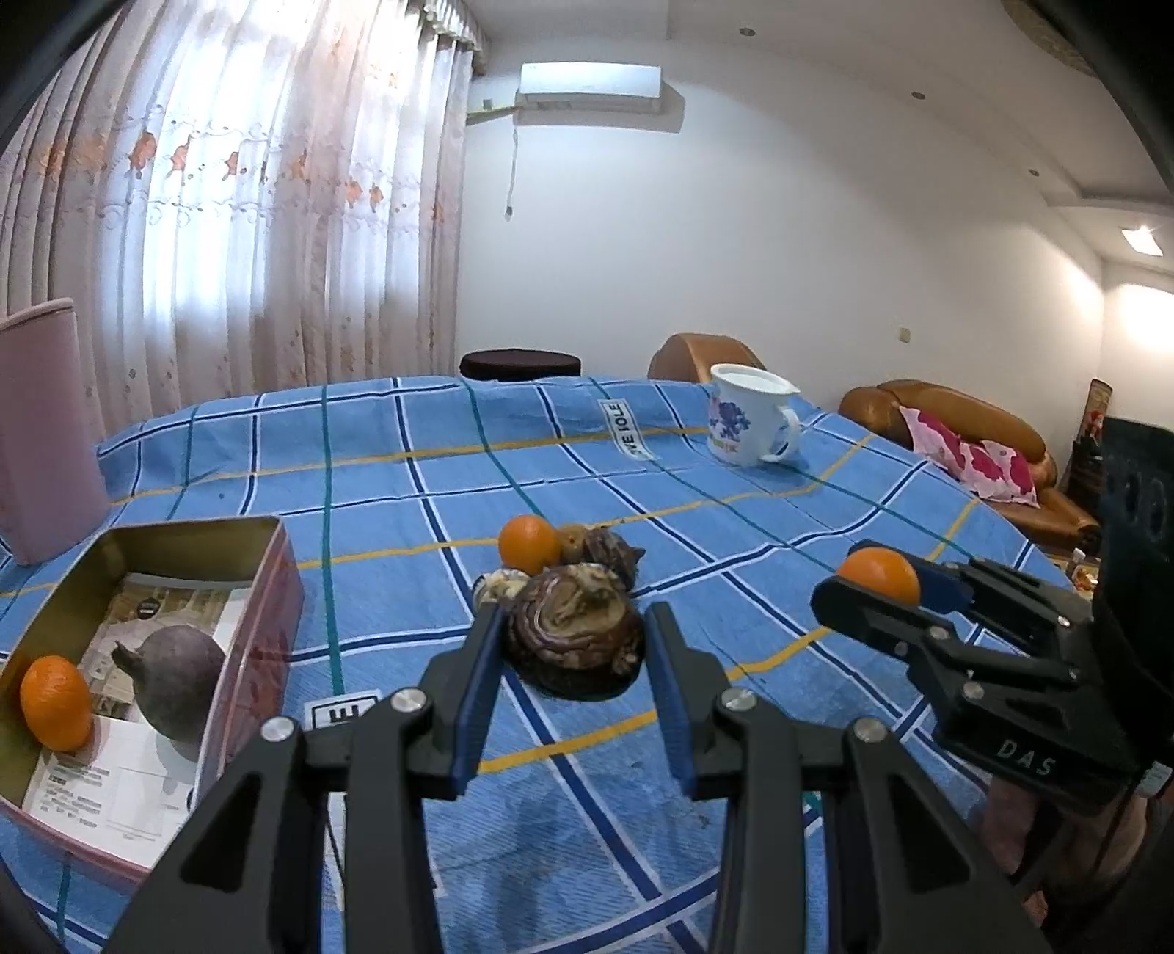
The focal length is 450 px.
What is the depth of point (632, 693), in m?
0.188
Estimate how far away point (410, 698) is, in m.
0.077
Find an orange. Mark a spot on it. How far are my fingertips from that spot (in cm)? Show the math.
Where the fingertips would meet: at (573, 618), depth ≈ 13.1 cm
Orange: at (527, 544), depth ≈ 25.4 cm
Ahead = object depth - fingertip depth = 25.4 - 13.1 = 12.3 cm
Right of the fingertips ≈ -2.6 cm
Down from the fingertips ≈ -1.0 cm
Distance = √(ahead² + right² + down²) = √(12.3² + (-2.6)² + (-1.0)²) = 12.6 cm
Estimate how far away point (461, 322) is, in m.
2.465
